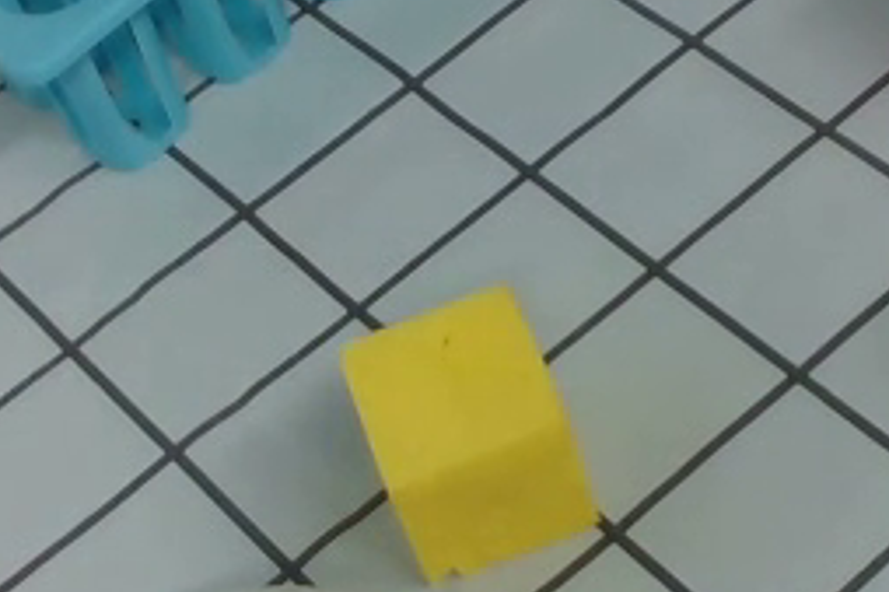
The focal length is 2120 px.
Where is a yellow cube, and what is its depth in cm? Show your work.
Pixel: (474, 446)
Edges: (425, 317), (516, 556)
Apparent span = √((516 - 425)² + (556 - 317)²) = 256 px
True span ≈ 4.7 cm
Distance from the camera = focal length × true span / apparent span = 2120 × 4.7 / 256 = 38.9 cm
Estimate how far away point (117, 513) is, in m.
0.419
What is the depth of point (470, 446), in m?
0.367
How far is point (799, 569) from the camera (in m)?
0.383
